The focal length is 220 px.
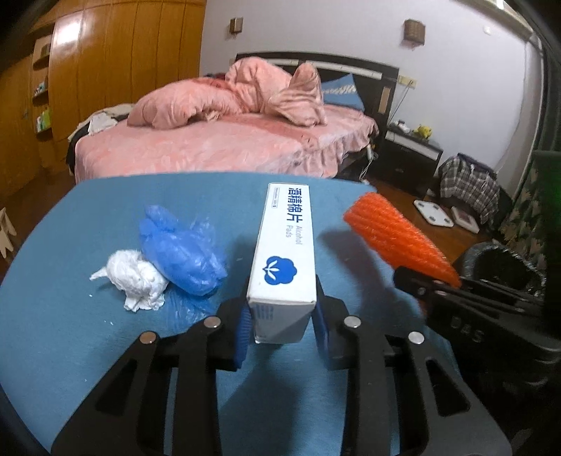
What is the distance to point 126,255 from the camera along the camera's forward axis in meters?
0.12

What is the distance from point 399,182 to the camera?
155.1cm

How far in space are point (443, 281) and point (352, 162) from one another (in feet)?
4.18

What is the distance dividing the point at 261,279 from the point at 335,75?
2.20 m

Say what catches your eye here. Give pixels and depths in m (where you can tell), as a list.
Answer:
- white box (286, 256): 0.107 m
- blue cloth (70, 316)

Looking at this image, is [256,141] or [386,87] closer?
[256,141]

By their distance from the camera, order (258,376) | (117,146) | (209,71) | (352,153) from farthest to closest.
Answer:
(209,71) > (352,153) > (117,146) > (258,376)

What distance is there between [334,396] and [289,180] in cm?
29.3

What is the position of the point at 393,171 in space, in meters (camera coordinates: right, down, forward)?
(0.901, -0.482, 1.534)

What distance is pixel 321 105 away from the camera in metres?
0.95

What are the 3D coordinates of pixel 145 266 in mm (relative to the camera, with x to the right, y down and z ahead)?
(-97, 25, 129)

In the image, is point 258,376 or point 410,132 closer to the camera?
point 258,376

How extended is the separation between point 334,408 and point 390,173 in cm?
178.2

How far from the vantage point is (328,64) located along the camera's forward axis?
1.61 meters

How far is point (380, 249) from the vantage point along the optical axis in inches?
6.71

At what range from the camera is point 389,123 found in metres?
1.59

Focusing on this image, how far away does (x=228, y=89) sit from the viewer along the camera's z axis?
37.46 inches

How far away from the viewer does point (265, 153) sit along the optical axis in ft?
2.00
